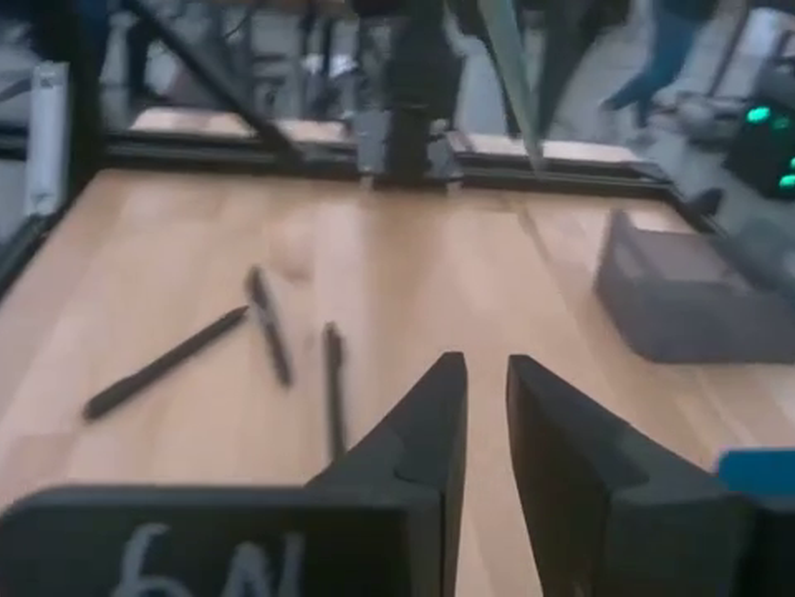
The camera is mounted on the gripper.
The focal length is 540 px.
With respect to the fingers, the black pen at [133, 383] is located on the left.
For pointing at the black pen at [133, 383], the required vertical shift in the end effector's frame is down.
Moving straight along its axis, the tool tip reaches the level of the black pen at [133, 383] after 22.1cm.
